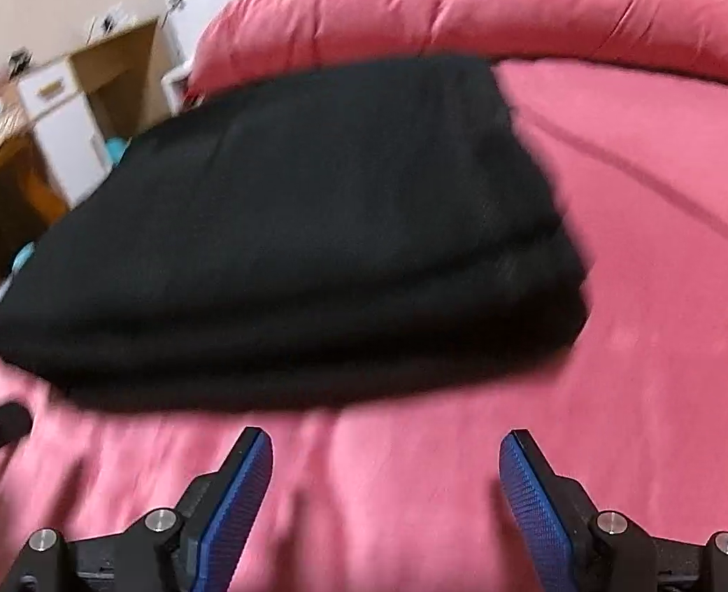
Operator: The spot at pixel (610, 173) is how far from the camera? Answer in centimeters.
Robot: 25.9cm
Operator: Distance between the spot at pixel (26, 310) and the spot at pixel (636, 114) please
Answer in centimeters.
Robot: 51.2cm
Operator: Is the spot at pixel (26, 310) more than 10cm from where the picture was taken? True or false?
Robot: true
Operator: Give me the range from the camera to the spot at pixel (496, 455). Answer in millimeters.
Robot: 149mm
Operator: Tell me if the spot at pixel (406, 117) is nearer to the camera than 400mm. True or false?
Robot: true
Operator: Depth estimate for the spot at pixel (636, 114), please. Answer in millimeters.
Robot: 344mm
